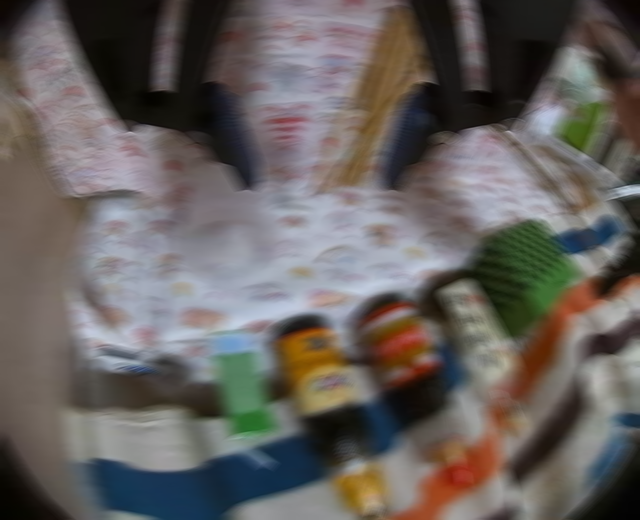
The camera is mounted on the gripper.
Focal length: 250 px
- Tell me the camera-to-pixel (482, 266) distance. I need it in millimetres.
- 289 millimeters
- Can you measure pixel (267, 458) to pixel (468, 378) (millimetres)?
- 257 millimeters
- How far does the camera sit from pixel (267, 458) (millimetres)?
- 191 millimeters
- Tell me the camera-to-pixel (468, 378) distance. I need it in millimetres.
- 238 millimeters
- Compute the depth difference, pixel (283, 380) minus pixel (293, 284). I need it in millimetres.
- 47 millimeters
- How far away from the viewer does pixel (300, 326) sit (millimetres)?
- 238 millimeters
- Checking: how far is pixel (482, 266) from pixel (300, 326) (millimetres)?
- 258 millimeters
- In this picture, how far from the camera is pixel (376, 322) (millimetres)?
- 264 millimeters
